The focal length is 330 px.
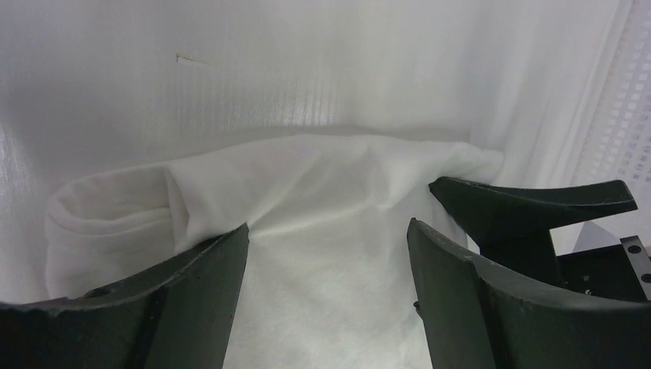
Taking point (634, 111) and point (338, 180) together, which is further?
point (634, 111)

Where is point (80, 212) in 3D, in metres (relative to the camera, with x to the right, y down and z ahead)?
(-0.079, 0.008, 0.104)

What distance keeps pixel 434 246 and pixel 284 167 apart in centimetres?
6.6

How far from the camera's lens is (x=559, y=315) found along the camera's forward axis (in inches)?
2.00

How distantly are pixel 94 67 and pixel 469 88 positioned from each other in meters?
0.21

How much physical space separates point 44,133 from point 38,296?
0.184 ft

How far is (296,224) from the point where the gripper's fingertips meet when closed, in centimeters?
1.5

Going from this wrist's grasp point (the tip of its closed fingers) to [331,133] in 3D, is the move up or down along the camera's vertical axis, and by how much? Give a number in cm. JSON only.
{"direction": "up", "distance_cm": 4.4}

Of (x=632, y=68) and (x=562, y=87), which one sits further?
(x=632, y=68)

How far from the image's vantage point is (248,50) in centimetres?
12.7

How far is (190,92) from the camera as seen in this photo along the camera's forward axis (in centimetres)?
11.9

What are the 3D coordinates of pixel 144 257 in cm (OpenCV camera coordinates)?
(-6.5, 2.5, 11.6)

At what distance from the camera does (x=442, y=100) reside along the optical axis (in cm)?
20.8

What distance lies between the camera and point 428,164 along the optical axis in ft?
0.65

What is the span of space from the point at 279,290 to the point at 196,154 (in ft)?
0.25

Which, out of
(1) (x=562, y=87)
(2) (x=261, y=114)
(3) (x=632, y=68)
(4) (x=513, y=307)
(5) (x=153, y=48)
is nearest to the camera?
(4) (x=513, y=307)

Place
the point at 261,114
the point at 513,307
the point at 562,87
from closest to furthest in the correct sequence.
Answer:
the point at 513,307
the point at 261,114
the point at 562,87

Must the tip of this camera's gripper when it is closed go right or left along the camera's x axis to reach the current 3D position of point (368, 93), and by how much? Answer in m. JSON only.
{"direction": "right", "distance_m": 0.021}

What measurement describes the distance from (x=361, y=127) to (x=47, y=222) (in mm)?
134

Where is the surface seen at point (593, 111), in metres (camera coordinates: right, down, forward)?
(0.312, -0.089, 0.392)

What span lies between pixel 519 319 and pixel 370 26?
0.14 meters

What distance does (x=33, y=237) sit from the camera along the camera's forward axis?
106mm

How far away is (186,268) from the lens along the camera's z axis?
0.09 metres

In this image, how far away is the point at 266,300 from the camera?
15.7 cm

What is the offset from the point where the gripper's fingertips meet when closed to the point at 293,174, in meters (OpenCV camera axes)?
(-0.014, -0.023, -0.009)

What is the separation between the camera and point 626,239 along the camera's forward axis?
20.7 centimetres

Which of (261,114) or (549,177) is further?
(549,177)
